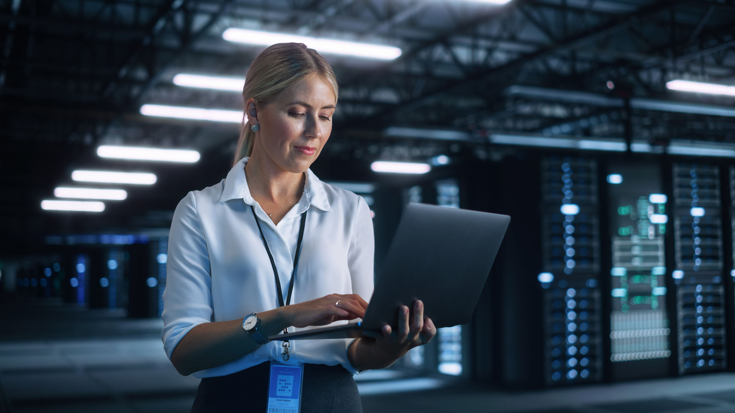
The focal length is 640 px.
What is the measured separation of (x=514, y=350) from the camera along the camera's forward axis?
22.4 ft

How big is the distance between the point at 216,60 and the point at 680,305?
10241 millimetres

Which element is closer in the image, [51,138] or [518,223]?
[518,223]

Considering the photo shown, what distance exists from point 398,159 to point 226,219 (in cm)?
1975

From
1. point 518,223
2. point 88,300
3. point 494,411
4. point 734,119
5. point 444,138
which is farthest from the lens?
point 88,300

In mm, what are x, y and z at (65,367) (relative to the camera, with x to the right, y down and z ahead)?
(-4340, 2319, 9203)

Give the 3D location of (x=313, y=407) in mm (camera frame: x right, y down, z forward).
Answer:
(-105, 393, 1249)

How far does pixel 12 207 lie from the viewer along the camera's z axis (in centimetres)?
2334

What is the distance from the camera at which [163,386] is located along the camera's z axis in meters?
7.51

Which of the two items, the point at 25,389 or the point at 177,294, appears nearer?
the point at 177,294

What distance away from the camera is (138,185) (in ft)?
43.1

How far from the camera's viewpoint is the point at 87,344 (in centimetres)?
1311

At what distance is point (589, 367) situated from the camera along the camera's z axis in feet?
22.8

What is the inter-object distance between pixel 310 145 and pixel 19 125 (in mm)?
19642

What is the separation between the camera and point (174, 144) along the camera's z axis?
19.0m

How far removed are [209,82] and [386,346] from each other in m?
6.90

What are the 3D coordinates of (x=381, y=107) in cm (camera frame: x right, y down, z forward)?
(38, -267, 1723)

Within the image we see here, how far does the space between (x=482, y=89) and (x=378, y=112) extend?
105 inches

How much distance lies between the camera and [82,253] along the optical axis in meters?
33.6

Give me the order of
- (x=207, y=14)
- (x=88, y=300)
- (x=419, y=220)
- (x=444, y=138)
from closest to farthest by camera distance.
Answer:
(x=419, y=220)
(x=207, y=14)
(x=444, y=138)
(x=88, y=300)

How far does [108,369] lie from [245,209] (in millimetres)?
8819

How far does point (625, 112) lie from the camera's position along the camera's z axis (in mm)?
8695

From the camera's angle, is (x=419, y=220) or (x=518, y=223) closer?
(x=419, y=220)
